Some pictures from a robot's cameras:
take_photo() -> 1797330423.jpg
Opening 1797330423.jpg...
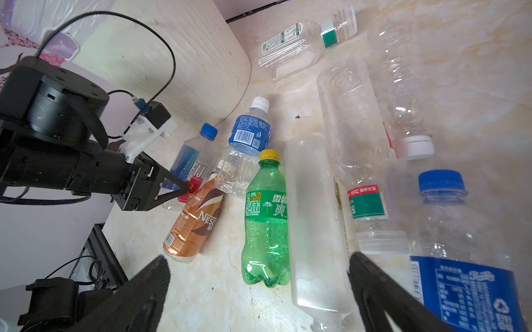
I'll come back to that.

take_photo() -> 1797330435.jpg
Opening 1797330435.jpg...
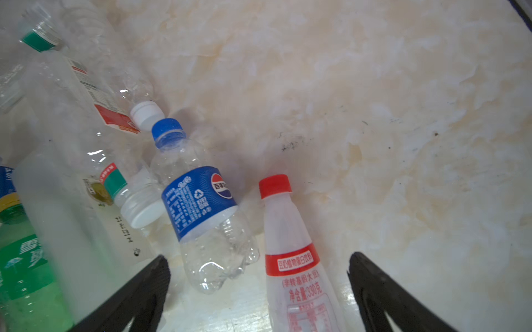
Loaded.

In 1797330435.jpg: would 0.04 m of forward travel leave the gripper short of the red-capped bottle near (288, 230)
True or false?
true
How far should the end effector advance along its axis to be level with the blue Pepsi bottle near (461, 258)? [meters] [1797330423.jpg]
Looks like 0.026 m.
